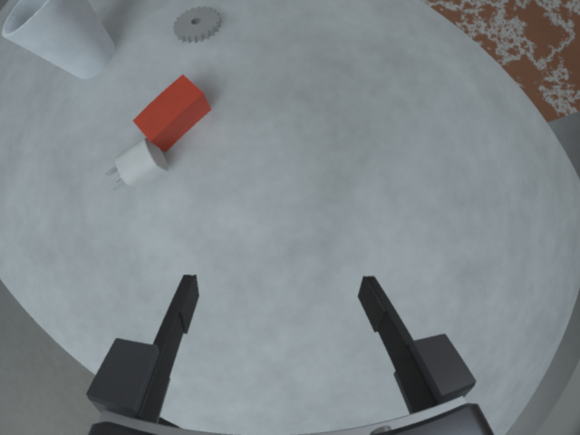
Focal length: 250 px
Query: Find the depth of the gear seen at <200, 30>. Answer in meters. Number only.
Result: 0.170
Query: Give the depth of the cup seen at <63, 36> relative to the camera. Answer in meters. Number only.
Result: 0.099
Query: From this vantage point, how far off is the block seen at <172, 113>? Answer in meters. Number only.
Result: 0.148
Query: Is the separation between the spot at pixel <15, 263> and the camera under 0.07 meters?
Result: nope
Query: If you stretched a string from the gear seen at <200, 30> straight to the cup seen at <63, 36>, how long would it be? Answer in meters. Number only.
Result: 0.120
